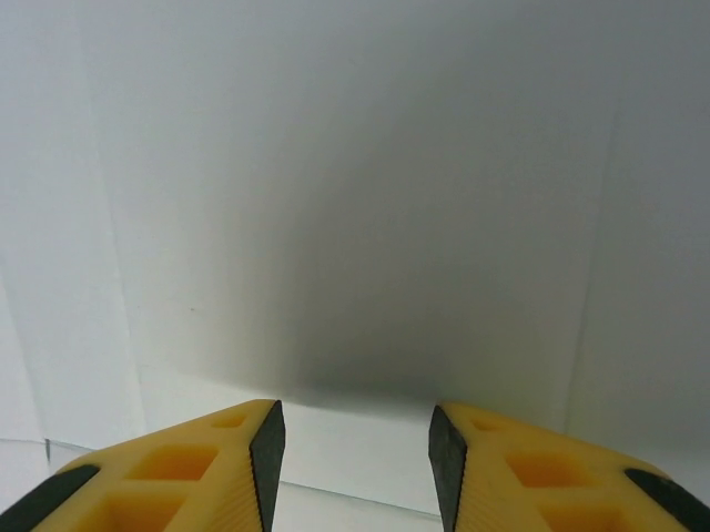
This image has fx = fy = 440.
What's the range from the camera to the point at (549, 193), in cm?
8 cm.

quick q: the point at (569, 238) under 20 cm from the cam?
Yes.

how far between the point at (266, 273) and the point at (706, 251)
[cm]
8 cm.

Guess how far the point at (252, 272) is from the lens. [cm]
9 cm.

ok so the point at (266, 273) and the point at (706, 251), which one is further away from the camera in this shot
The point at (266, 273).

